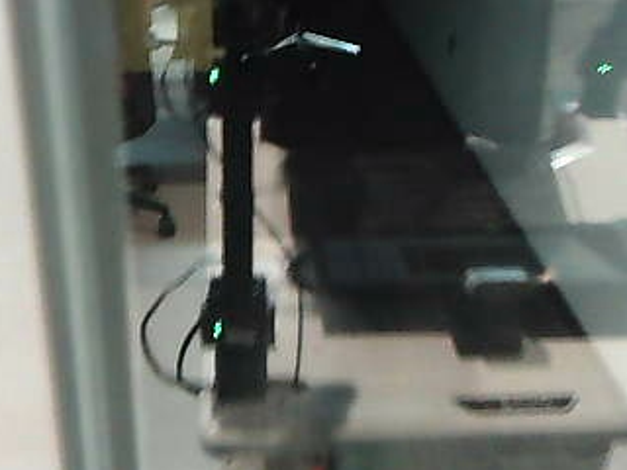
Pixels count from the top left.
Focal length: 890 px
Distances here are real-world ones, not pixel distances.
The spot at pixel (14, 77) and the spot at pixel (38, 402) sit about 8cm from each other.
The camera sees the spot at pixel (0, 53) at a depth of 19cm.
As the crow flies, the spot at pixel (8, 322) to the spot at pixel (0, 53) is 7cm.
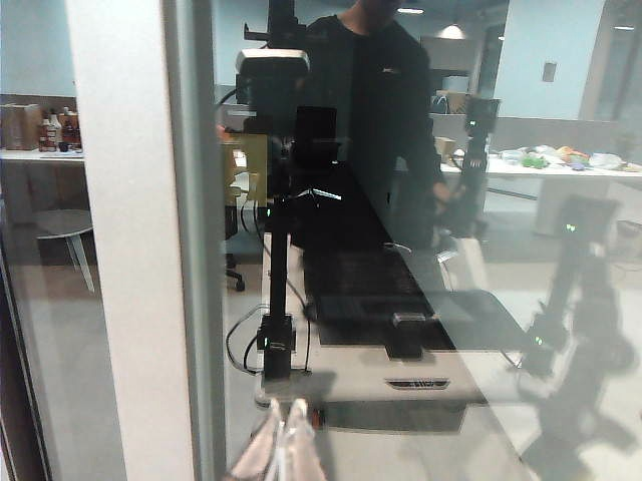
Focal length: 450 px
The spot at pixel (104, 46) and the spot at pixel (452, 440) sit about 94cm from each other.
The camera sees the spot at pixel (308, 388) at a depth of 100cm.
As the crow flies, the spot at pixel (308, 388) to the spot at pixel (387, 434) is 19cm.
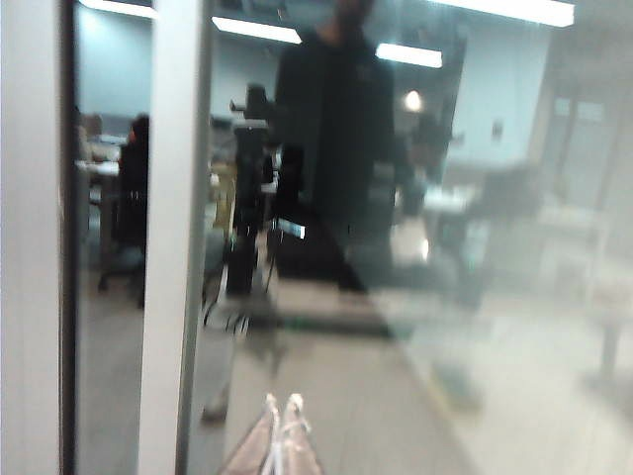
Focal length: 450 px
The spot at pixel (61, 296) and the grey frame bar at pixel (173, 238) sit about 14cm from each other.
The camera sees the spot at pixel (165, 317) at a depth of 41cm.
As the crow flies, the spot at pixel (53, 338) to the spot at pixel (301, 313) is 67cm.
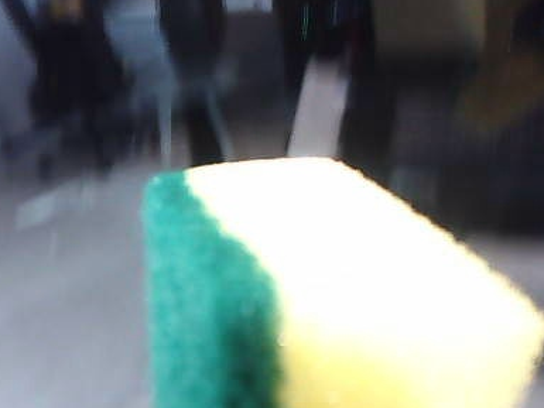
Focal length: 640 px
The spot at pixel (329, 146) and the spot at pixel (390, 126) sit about 14cm from each other.
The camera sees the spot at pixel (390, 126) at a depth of 129cm.
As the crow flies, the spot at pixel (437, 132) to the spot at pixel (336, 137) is 22cm.
